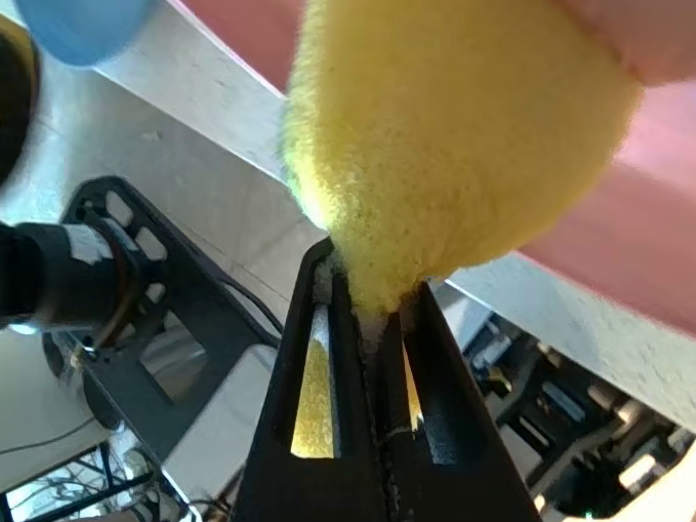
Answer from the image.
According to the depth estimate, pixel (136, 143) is 1.93 meters from the camera.
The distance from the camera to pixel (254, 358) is 0.48 meters.
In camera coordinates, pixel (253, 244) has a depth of 1.72 meters.
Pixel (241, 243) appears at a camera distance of 1.75 meters.
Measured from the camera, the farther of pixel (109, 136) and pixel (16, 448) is pixel (109, 136).
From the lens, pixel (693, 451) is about 0.91 meters away.
